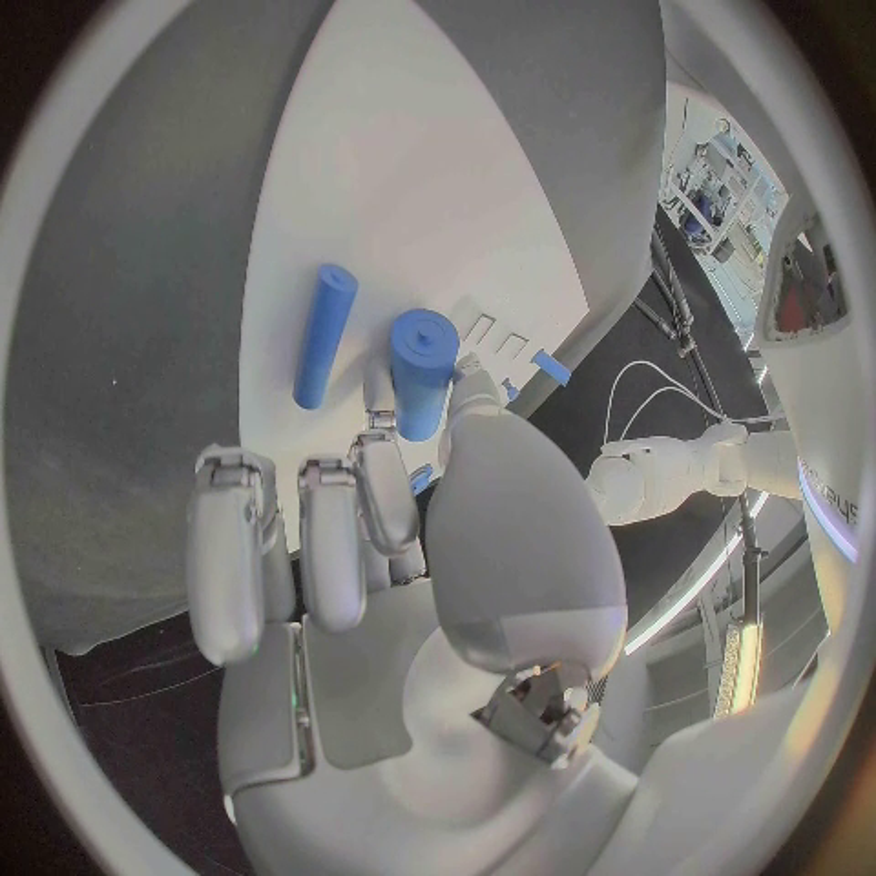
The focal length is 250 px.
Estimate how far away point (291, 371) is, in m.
0.096
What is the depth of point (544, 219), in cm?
11.4
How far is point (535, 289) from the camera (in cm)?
16.5
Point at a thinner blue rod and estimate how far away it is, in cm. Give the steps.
Position in the image: (327, 336)
Edge pixels: (308, 409), (340, 267)
Apparent size = sqrt((340 - 308)^2 + (409 - 267)^2) = 146 px
Real size: about 4.9 cm
Depth = focal length * real size / apparent size = 250 * 4.9 / 146 = 8.4 cm
